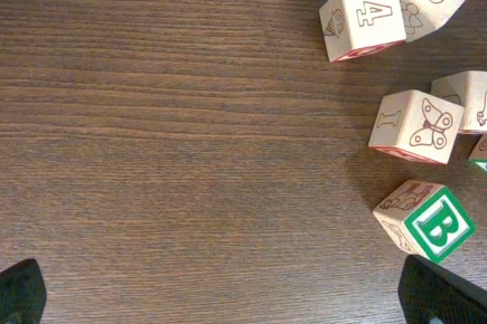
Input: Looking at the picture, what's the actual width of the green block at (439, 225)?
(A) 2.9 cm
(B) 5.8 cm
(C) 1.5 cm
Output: A
